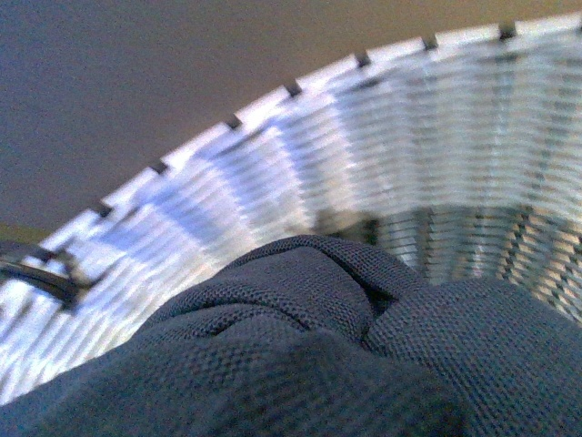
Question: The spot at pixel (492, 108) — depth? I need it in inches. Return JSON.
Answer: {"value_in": 8.0}

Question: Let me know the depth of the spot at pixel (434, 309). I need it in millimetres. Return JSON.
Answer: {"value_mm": 68}

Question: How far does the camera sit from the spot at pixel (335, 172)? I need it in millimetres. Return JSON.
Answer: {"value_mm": 232}

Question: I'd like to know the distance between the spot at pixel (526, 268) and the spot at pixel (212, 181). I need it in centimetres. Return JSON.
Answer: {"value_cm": 24.1}

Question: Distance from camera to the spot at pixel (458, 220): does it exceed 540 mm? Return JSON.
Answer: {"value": false}

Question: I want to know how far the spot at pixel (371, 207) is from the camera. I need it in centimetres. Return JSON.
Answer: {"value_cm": 25.8}

